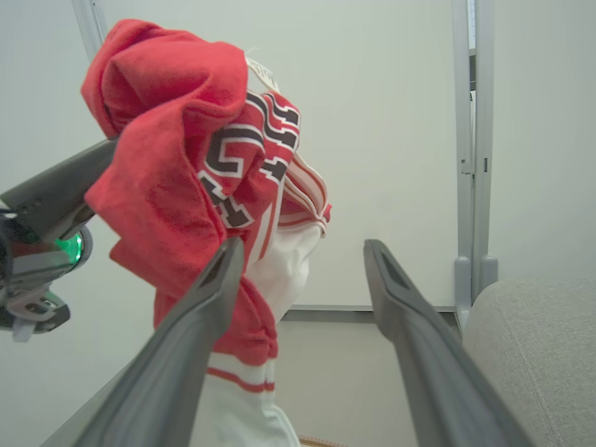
When the surface at (431, 84) and the dark block-letter logo at (230, 162) are compared by distance to the camera, the closer is the dark block-letter logo at (230, 162).
The surface at (513, 322) has a depth from the camera of four hundred twenty-three millimetres.
The segment joining the dark block-letter logo at (230, 162) and the surface at (323, 322) has a length of nine hundred ninety-one millimetres.
The camera is separated from the surface at (49, 103) by seven hundred twenty millimetres.
The distance between the lens and the surface at (251, 177) is one hundred twenty-nine millimetres.
When the surface at (447, 300) and the surface at (323, 322) are compared by camera distance, the farther is the surface at (323, 322).
The camera sees the surface at (41, 228) at a depth of one hundred twenty-nine millimetres.
